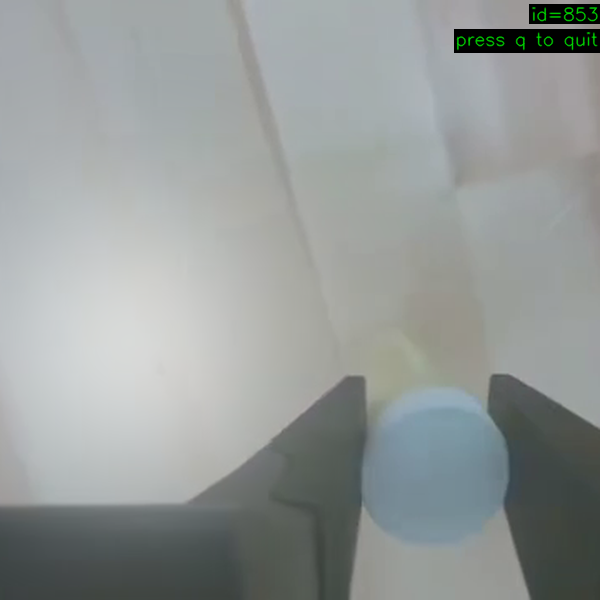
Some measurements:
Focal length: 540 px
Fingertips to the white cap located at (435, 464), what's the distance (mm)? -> 21 mm
